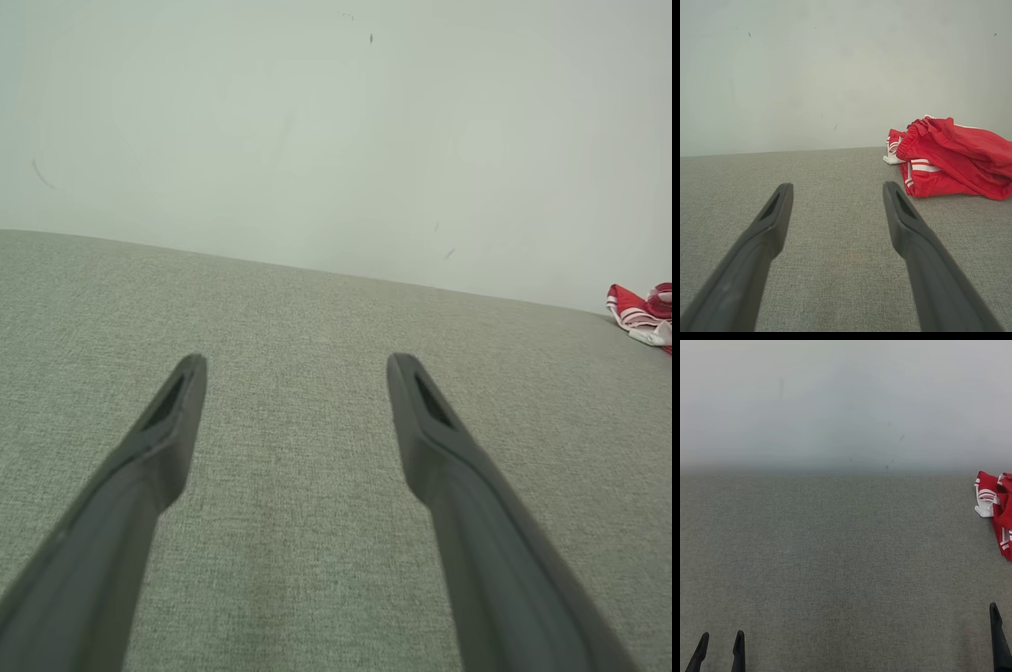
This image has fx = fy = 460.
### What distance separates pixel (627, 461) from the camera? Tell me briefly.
Approximately 285 mm.

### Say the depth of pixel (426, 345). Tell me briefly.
346 mm or so.

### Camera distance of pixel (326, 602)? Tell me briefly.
Maybe 175 mm.

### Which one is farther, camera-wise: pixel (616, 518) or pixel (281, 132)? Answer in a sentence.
Pixel (281, 132) is further.

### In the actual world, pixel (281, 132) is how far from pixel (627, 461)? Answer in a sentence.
I'd say 469 mm.

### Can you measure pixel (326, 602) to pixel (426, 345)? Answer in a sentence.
I get 207 mm.

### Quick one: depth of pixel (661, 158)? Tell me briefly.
About 624 mm.

